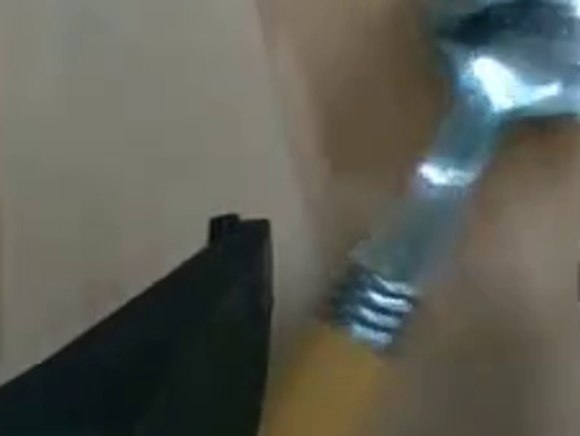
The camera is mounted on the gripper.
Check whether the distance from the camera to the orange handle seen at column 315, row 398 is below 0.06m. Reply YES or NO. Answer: NO.
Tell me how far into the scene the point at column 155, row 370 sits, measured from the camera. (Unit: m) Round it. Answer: 0.07m.
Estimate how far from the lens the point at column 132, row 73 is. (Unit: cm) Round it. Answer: 14cm.
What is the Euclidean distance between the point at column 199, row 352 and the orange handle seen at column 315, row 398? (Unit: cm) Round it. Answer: 5cm.
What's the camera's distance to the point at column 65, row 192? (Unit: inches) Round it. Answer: 5in.
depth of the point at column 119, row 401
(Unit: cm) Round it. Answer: 6cm.
